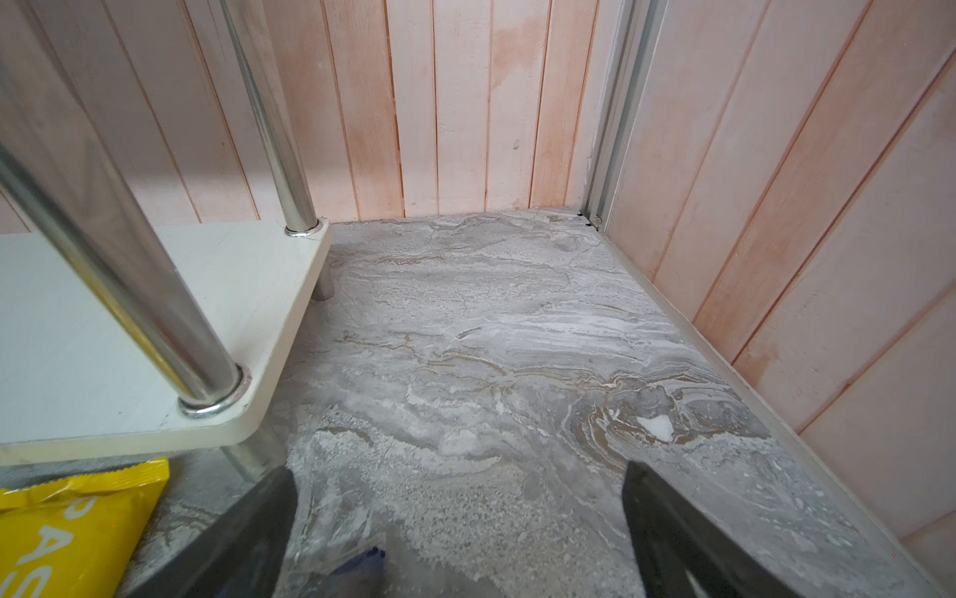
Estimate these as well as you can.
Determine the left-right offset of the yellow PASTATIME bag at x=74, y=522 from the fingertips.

7.2 in to the left

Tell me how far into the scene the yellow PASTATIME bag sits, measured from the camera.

6.3 in

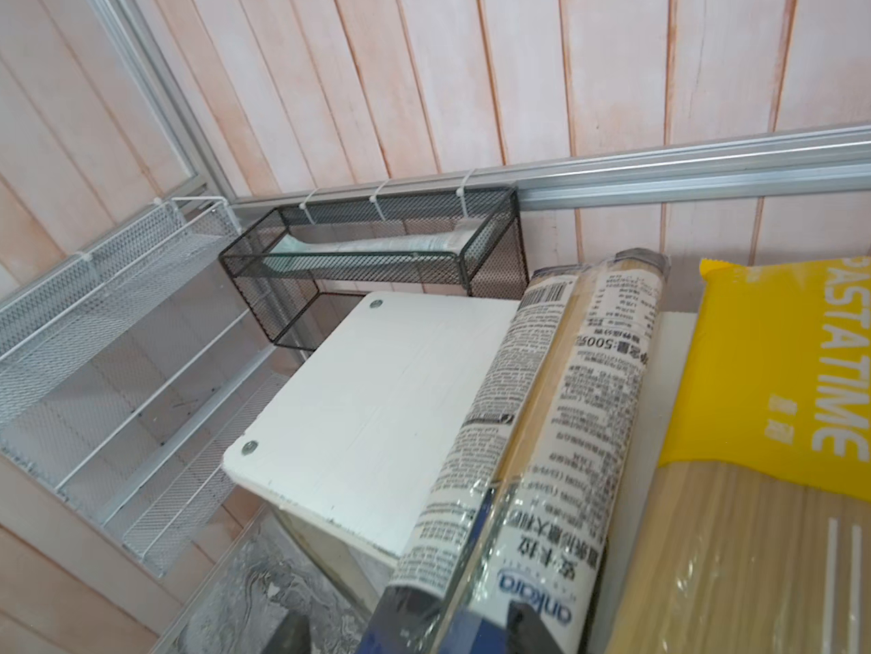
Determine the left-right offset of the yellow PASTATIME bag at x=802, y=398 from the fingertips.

6.5 in to the right

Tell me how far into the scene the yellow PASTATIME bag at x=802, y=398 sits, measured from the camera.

7.3 in

